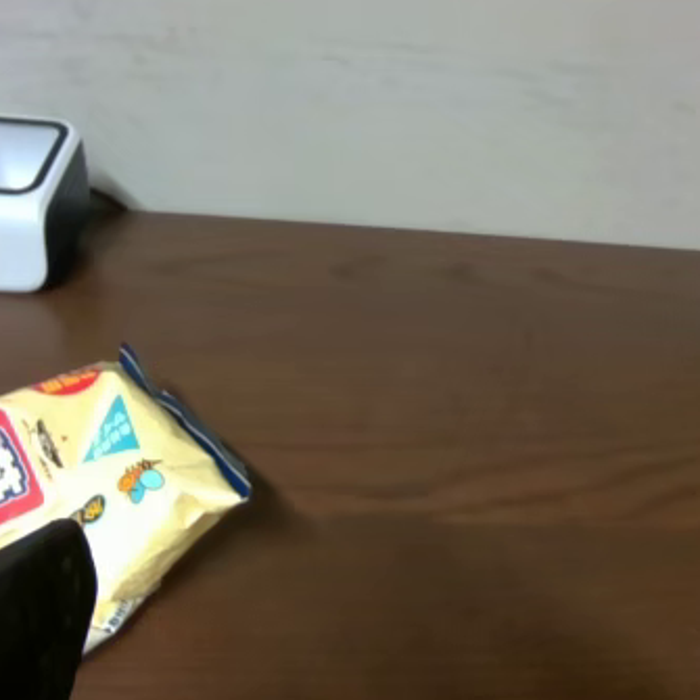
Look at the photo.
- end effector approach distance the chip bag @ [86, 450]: 153 millimeters
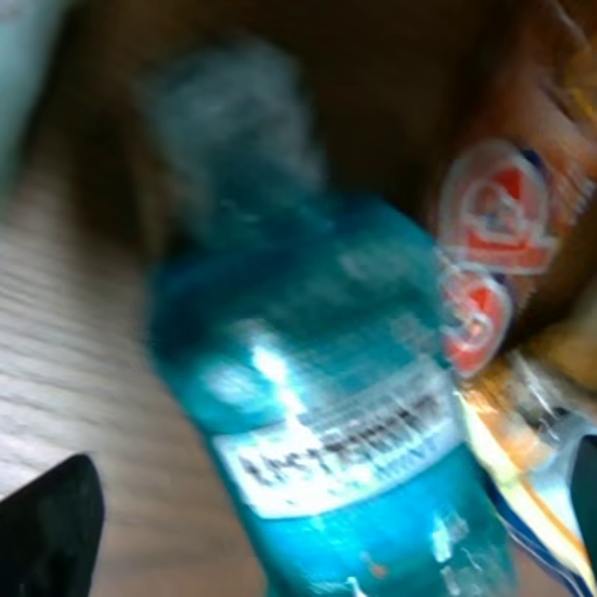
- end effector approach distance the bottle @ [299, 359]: 27 millimeters
